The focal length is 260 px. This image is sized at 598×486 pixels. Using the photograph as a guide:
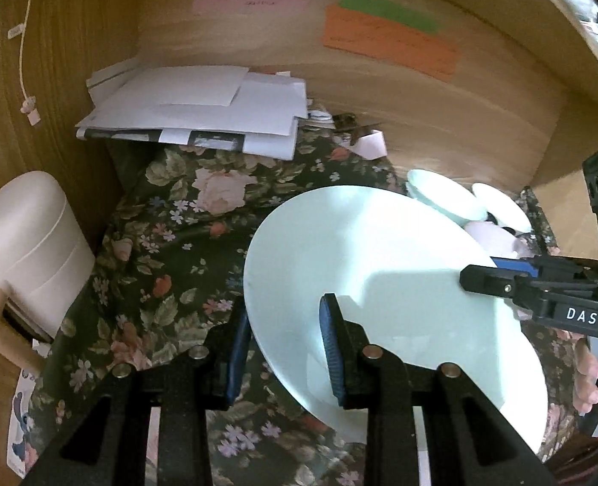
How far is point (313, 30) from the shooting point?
0.839ft

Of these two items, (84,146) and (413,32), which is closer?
(84,146)

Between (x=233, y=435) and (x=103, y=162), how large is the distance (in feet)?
0.986

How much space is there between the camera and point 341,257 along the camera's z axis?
15.3 centimetres

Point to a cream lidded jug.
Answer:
(33, 251)

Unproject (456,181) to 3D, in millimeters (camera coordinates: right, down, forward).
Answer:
(305, -115, 429)

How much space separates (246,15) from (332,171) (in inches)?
9.38

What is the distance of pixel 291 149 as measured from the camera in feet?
0.636

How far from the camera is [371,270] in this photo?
0.510 feet

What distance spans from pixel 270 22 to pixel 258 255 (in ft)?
1.019

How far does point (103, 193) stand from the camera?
0.766 feet

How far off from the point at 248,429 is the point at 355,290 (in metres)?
0.123

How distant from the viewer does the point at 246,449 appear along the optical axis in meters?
0.134

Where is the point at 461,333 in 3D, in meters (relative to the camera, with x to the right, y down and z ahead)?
(0.102, 0.057, 0.134)

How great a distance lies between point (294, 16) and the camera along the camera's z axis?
0.239m

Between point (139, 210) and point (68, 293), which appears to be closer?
point (68, 293)

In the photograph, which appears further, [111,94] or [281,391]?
[111,94]

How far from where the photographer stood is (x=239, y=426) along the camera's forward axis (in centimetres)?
14.6
